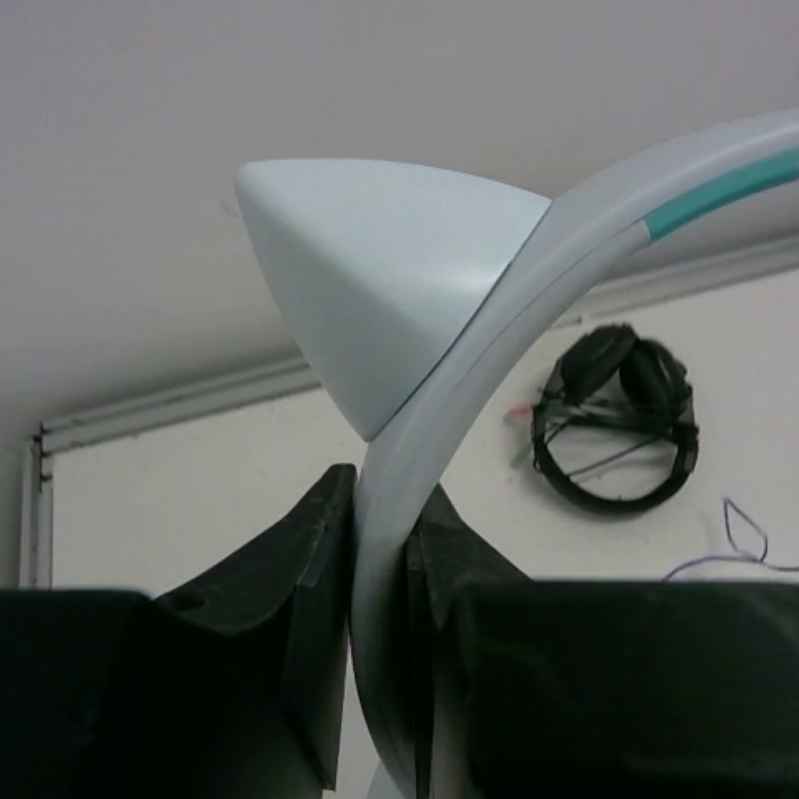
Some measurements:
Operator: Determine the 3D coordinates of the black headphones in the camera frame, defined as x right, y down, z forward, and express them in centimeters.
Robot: (24.0, 0.0, 61.6)
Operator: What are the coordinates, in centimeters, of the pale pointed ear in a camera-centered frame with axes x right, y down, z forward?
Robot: (-0.4, -2.4, 10.0)
